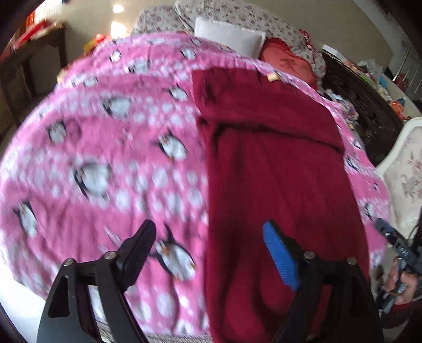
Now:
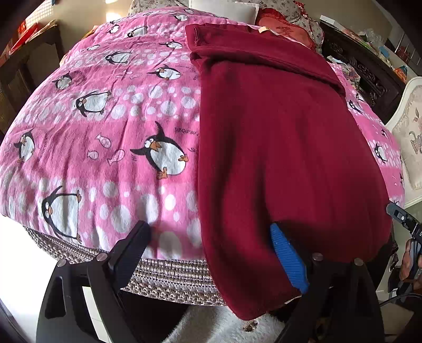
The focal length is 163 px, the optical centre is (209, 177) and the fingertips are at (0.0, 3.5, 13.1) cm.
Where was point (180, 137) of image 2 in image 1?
[188, 242]
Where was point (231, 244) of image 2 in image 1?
[232, 333]
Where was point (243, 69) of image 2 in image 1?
[249, 142]
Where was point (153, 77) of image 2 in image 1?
[156, 152]
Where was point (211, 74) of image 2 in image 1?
[217, 152]
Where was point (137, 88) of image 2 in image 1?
[139, 167]
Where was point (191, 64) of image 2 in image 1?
[197, 132]
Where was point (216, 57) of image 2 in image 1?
[223, 124]
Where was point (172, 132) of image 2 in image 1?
[181, 237]
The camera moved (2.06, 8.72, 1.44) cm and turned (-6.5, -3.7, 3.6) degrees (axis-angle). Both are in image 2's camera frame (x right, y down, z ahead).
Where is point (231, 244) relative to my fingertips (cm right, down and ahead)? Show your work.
In image 1: (232, 333)
Lens distortion: too large to triangulate
Depth by eye ≈ 10.6 cm
Right of the camera ≈ 1.5 cm
Down from the camera ≈ 4.7 cm
From the fingertips = (right, down, depth) - fingertips = (1.5, 4.7, 10.6) - (0.0, 3.5, 13.1) = (1.5, 1.2, -2.5) cm
Is that point where the fingertips would close? maybe
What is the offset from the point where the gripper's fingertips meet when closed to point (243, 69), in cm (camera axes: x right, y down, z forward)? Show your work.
In image 1: (249, 142)
Lens distortion: too large to triangulate
Depth by eye ≈ 20.9 cm
Right of the camera ≈ 5.2 cm
Down from the camera ≈ -16.7 cm
From the fingertips = (right, down, depth) - fingertips = (5.2, -16.7, 20.9) - (0.0, 3.5, 13.1) = (5.2, -20.2, 7.8) cm
Is that point where the fingertips would close? no
